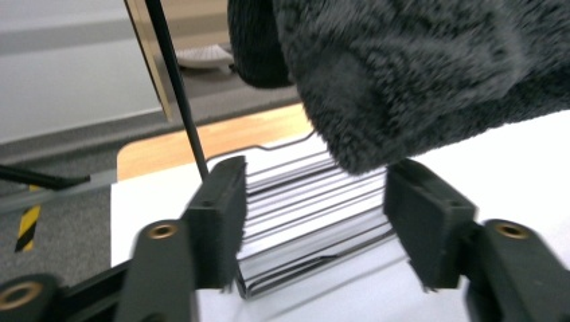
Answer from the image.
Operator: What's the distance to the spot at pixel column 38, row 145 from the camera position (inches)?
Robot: About 48.7 in
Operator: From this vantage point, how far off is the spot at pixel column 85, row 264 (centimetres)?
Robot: About 93.2 cm
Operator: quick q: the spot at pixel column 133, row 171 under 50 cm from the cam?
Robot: Yes
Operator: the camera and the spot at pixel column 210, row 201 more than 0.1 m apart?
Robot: No
